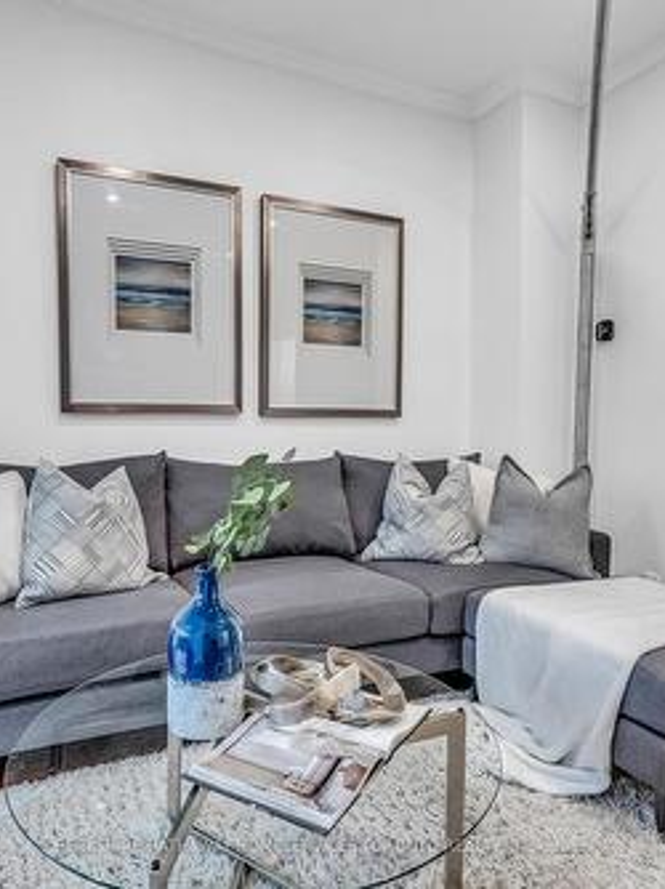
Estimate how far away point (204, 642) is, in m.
1.29
